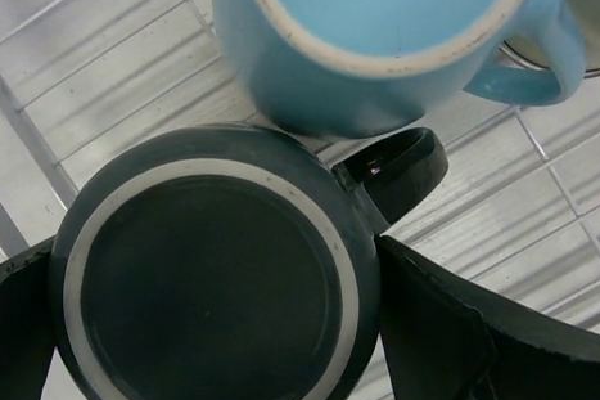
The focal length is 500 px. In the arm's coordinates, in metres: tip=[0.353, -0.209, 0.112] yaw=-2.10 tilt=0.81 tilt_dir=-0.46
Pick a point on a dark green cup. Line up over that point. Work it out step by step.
Dark green cup: pixel (211, 283)
Spot straight below the gripper: (216, 266)
Gap right in the image ≈ 0.002 m
Gap up in the image ≈ 0.002 m
Image right, in the arm's axes = (cos(yaw), sin(yaw)) = (cos(-2.10), sin(-2.10)) = (-0.505, -0.863)
Image up, in the arm's axes = (-sin(yaw), cos(yaw)) = (0.863, -0.505)
Move = gap right × image right + gap up × image up = 0.002 × (-0.505, -0.863) + 0.002 × (0.863, -0.505) = (0.001, -0.003) m
Target = tip + move = (0.353, -0.209) + (0.001, -0.003) = (0.354, -0.212) m
Distance to move = √(0.001² + (-0.003)²) = 0.003 m
Lined up to begin with (within 0.02 m)? 0.003 < 0.02, so yes
